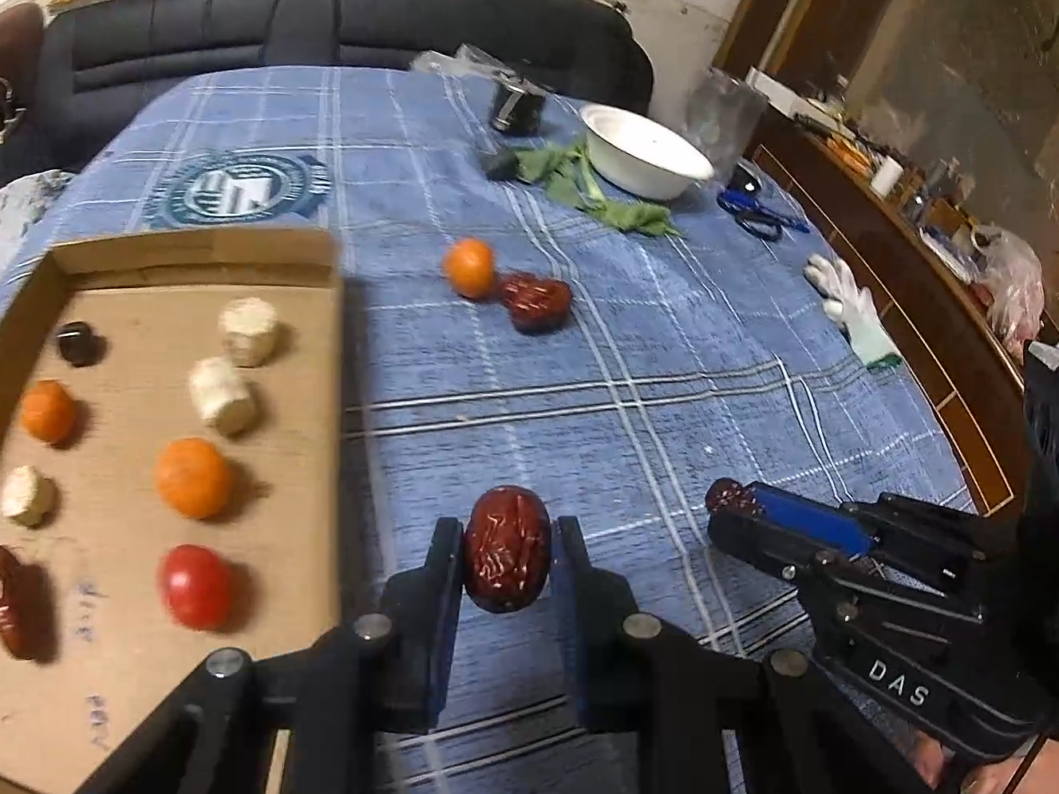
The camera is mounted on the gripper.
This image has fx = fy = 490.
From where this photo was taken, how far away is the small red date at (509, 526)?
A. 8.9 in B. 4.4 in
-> B
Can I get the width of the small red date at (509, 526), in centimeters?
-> 2.0 cm
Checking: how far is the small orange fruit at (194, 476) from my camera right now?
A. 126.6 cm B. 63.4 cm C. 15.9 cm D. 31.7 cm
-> C
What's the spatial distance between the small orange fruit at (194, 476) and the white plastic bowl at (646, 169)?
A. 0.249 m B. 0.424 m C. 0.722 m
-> B
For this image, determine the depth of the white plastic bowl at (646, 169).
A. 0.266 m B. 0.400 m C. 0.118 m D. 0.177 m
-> B
